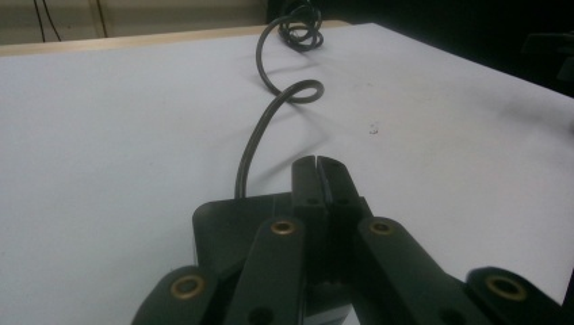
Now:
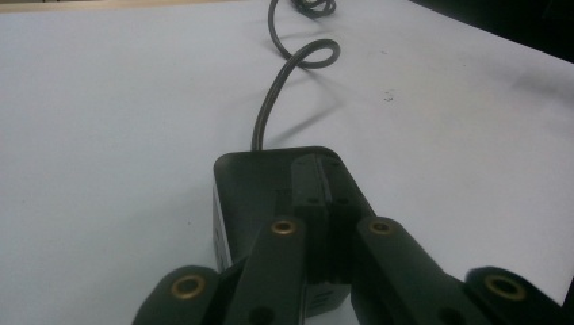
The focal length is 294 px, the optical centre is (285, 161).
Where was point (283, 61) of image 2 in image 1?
[271, 97]
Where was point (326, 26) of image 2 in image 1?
[314, 60]
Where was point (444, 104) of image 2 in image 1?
[430, 135]
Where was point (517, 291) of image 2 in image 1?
on the gripper
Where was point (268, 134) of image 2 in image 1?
[253, 173]
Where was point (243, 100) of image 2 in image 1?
[229, 138]
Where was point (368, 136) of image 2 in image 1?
[354, 170]
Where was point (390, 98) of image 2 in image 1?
[376, 130]
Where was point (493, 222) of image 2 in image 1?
[480, 259]
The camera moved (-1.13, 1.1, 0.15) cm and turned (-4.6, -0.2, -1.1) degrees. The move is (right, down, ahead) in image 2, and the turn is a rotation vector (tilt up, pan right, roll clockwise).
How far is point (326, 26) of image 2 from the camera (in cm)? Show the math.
In image 1: (314, 60)
Lens distortion: small
With the camera's turn undone = (314, 60) rotated by (4.6, 0.2, 1.1) degrees = (318, 33)
Parallax in x = 318 − 326 = -8 px, too small to triangulate
Estimated depth ≈ 44.2 cm
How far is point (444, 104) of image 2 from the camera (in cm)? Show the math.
In image 1: (430, 135)
Lens distortion: small
With the camera's turn undone = (430, 135) rotated by (4.6, 0.2, 1.1) degrees = (433, 114)
Parallax in x = 433 − 444 = -11 px
Pixels from centre = 433 − 285 = 148 px
Depth = (focal length × move right − pixels from centre × move ahead) / parallax = (294 × (-1.13) − 148 × 0.15) / (-11) = (-332.22 − 22.2) / (-11) = -354.42 / (-11) = 32.2 cm
